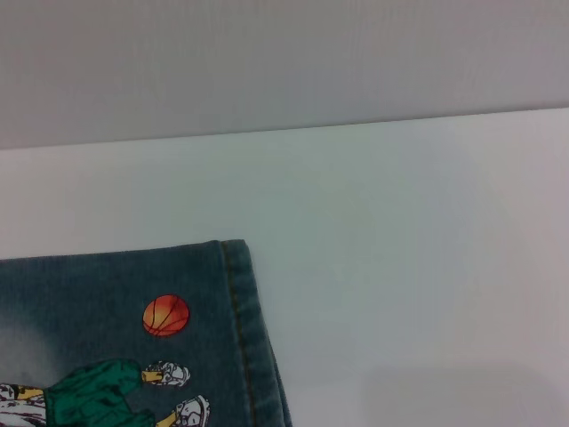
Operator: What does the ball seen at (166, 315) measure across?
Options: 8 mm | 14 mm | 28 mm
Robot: 28 mm
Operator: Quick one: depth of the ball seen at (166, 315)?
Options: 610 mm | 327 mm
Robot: 327 mm
